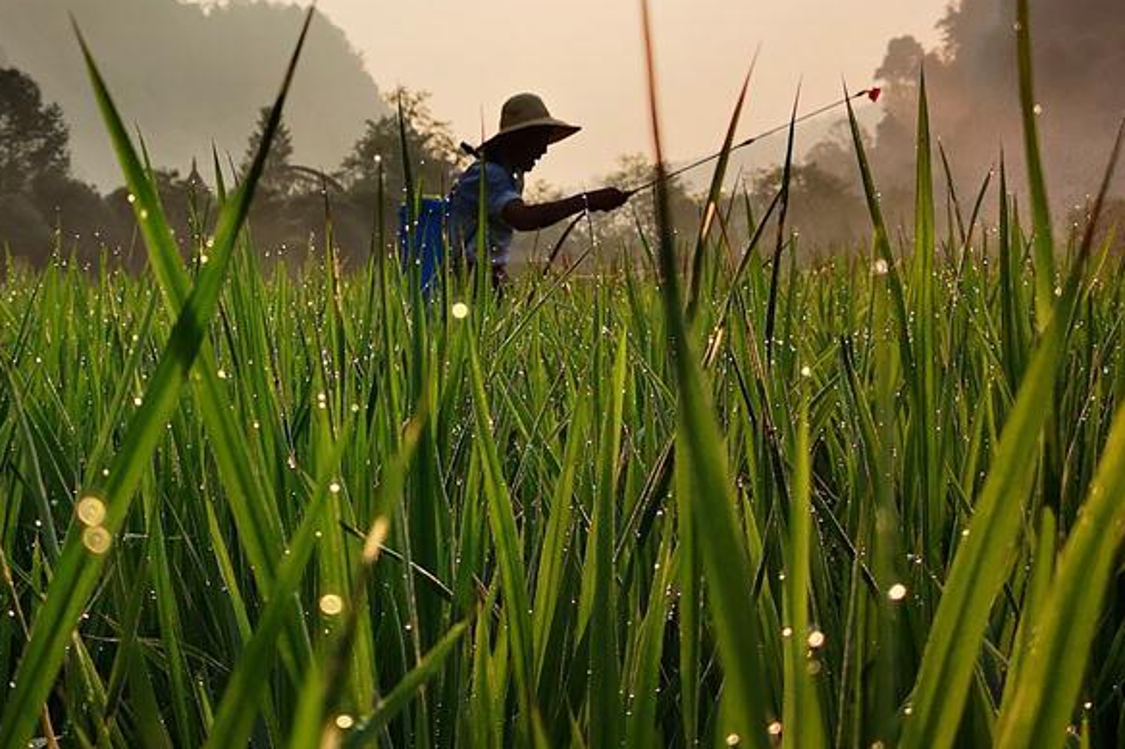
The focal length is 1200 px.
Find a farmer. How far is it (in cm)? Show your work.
Pixel: (511, 185)
Edge pixels: (463, 264), (555, 118)
Size in pixels = √((555 − 463)² + (264 − 118)²) = 173 px
True size ≈ 60.8 cm
Depth = focal length × true size ÷ size in pixels = 1200 × 60.8 ÷ 173 = 421.7 cm
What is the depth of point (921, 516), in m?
1.146
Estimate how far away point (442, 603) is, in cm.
111.9
